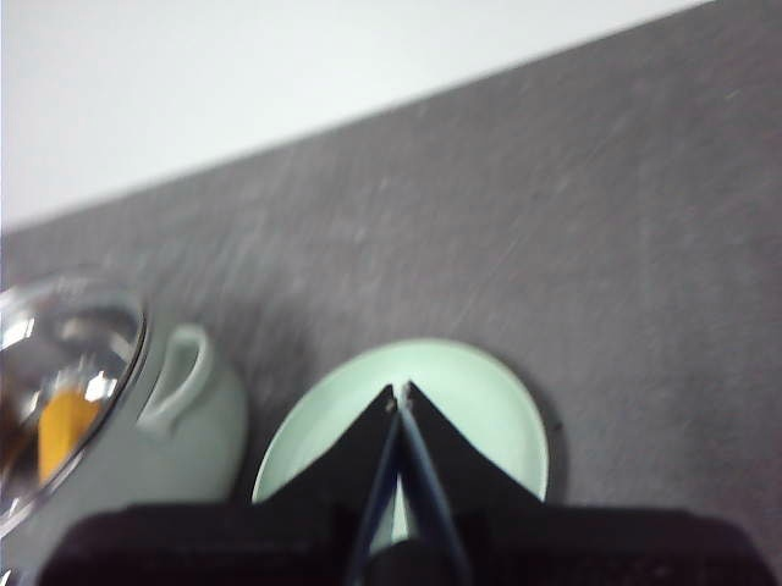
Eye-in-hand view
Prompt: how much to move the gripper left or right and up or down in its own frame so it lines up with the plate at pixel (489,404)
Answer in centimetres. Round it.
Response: right: 6, down: 14

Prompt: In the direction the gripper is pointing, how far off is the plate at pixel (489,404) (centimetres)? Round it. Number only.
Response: 21

